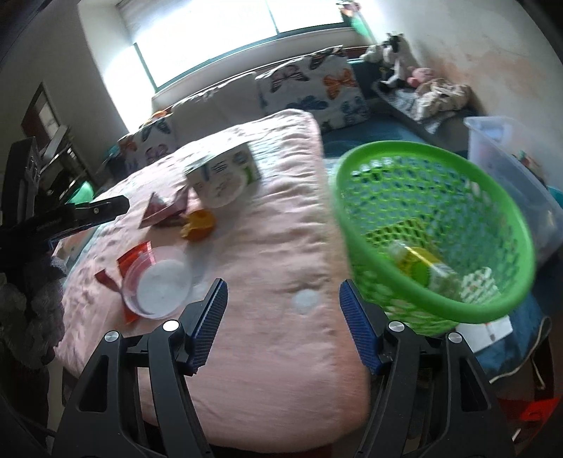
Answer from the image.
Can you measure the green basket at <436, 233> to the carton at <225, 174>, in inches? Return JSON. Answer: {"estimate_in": 14.4}
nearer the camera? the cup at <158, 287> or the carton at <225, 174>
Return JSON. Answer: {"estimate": "cup"}
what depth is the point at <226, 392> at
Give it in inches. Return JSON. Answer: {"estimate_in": 5.3}
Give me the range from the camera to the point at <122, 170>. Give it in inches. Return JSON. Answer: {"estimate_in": 53.3}
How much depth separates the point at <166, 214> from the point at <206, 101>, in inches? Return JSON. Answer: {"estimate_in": 29.5}
